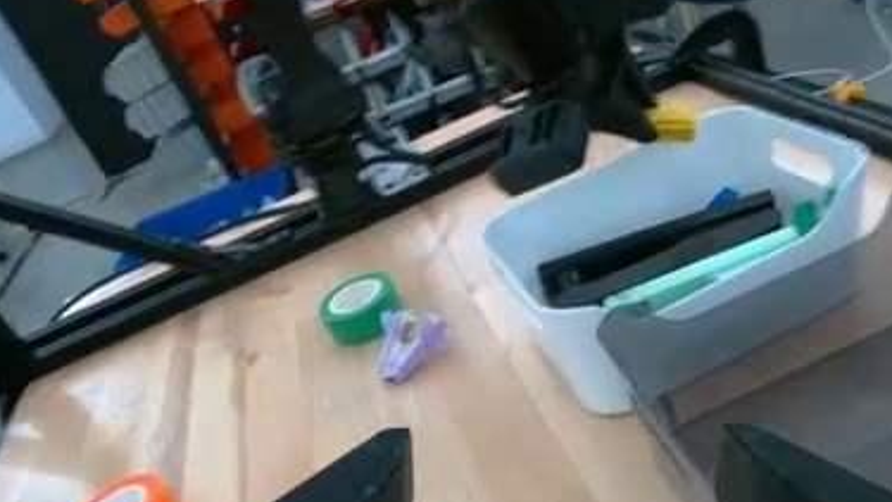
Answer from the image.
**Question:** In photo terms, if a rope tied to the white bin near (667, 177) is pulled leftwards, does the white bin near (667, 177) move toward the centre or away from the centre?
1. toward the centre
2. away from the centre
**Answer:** 1

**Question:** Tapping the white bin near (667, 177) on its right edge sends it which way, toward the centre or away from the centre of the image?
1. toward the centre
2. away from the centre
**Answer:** 1

